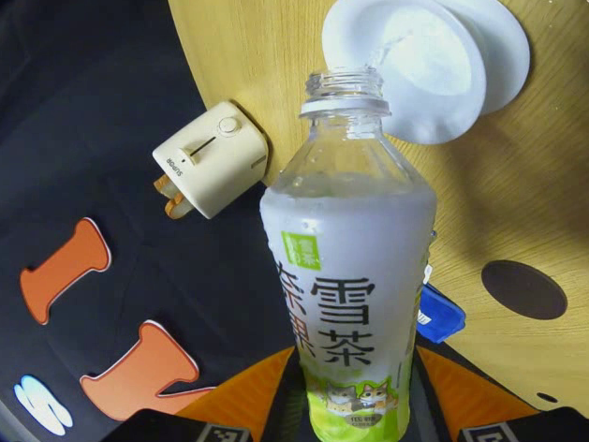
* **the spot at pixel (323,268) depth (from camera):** 8cm
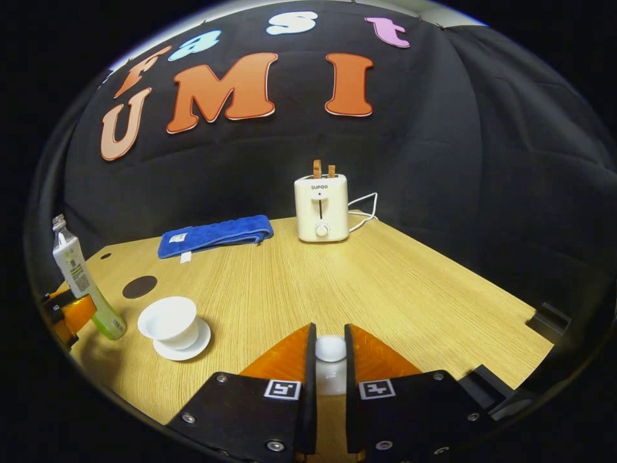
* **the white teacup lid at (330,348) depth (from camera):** 11cm
